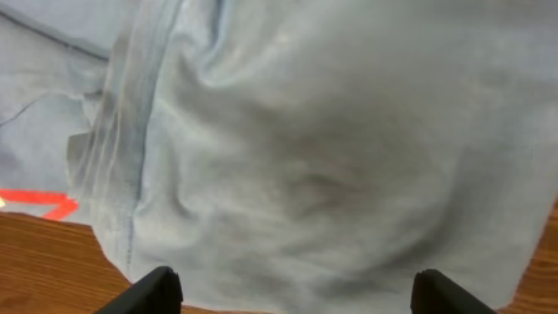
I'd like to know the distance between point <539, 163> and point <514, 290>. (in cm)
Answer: 6.6
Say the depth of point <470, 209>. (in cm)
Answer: 18.5
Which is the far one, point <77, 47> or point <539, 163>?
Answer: point <77, 47>
